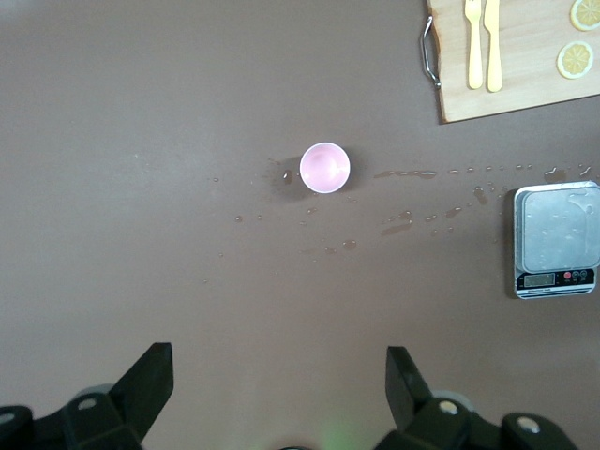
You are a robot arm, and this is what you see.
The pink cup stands 6 cm high.
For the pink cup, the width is 8 cm.
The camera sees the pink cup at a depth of 62 cm.
